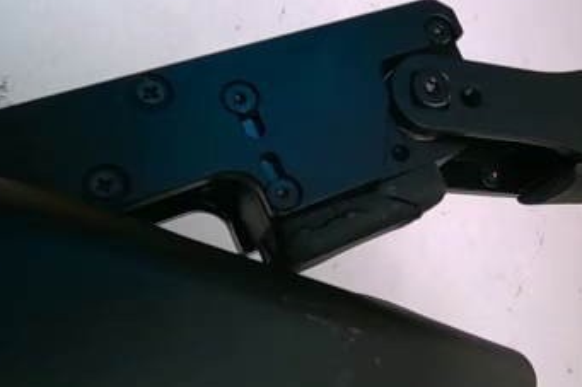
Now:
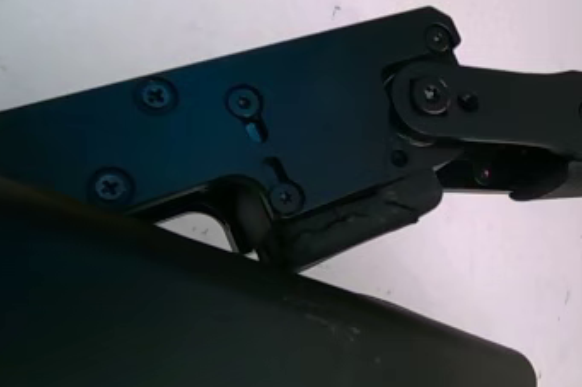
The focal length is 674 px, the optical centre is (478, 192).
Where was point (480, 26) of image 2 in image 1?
hidden
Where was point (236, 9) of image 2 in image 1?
out of view
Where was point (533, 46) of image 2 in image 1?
[497, 41]
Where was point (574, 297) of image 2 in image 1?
[526, 291]
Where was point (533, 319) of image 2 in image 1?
[482, 308]
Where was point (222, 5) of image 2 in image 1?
out of view
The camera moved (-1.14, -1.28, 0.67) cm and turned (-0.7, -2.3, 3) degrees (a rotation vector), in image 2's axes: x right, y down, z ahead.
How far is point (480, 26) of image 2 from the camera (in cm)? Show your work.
In image 1: hidden, so can't triangulate
Depth by eye ≈ 38.4 cm
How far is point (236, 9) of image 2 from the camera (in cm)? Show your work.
In image 1: out of view, so can't triangulate
Depth by eye ≈ 23.3 cm
